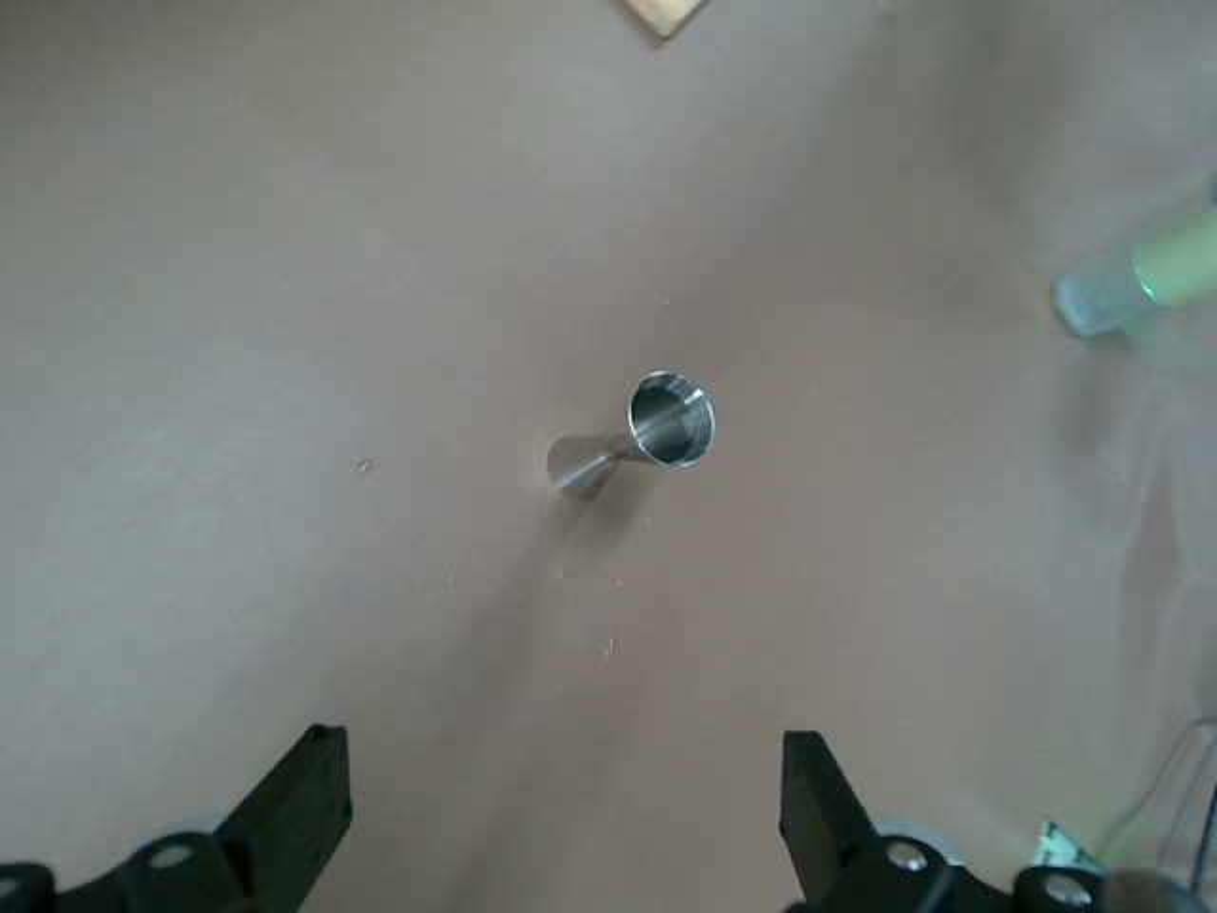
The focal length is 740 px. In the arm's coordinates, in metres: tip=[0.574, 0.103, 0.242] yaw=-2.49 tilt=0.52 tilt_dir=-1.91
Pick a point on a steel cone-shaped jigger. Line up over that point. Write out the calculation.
Steel cone-shaped jigger: at (670, 417)
Where the gripper would land: (392, 667)
Gap right in the picture ≈ 0.120 m
Gap up in the picture ≈ 0.125 m
Picture right, in the arm's axes = (cos(yaw), sin(yaw)) = (cos(-2.49), sin(-2.49)) = (-0.795, -0.606)
Picture up, in the arm's axes = (-sin(yaw), cos(yaw)) = (0.606, -0.795)
Move = gap right · picture right + gap up · picture up = 0.120 · (-0.795, -0.606) + 0.125 · (0.606, -0.795) = (-0.020, -0.172) m
Target = tip + move = (0.574, 0.103) + (-0.020, -0.172) = (0.554, -0.069) m
Distance to move = √((-0.020)² + (-0.172)²) = 0.173 m
Lined up to begin with (within 0.02 m)? 0.173 ≥ 0.02, so no
